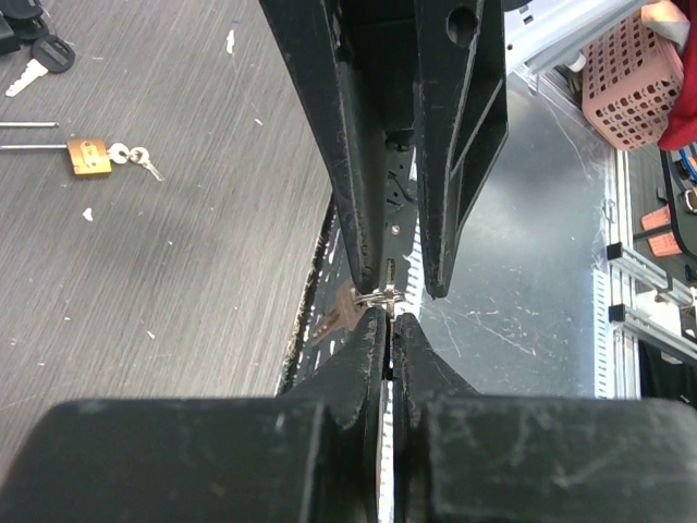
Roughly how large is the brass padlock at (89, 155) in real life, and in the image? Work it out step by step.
Actual span ≈ 3.0 cm
Edge pixels: (89, 138), (89, 175)
Span in the image = 175 − 138 = 37 px
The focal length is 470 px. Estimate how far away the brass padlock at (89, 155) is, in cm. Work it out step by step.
Distance = focal length × actual span / span in the image = 470 × 3.0 / 37 = 38.1 cm
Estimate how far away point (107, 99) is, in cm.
39.7
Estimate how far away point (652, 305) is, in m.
0.818
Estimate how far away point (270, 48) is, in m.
0.509
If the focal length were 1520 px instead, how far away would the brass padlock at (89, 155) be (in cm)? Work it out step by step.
Distance = focal length × actual span / span in the image = 1520 × 3.0 / 37 = 123.2 cm
